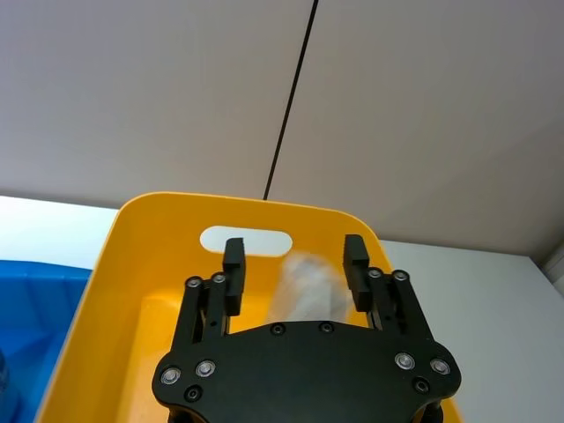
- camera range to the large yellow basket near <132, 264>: 10 in
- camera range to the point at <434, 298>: 16 in
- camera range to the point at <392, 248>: 18 in
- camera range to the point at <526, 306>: 17 in
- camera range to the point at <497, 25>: 13 in
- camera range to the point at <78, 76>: 12 in
